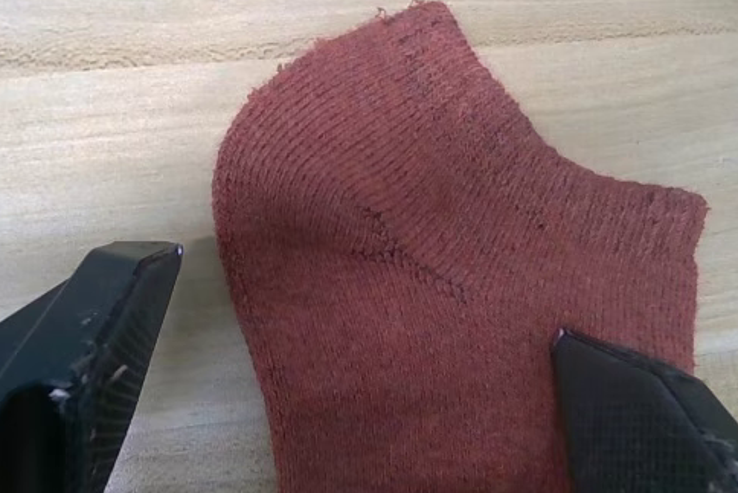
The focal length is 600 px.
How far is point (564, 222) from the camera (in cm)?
11.8
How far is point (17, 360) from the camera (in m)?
0.062
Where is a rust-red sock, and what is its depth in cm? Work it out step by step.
Position in the image: (410, 241)
Edges: (228, 275), (694, 295)
Span in pixels = √((694 − 228)² + (295 − 275)²) = 466 px
Physical span ≈ 9.1 cm
Distance = focal length × physical span / span in pixels = 600 × 9.1 / 466 = 11.7 cm
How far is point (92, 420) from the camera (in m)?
0.064
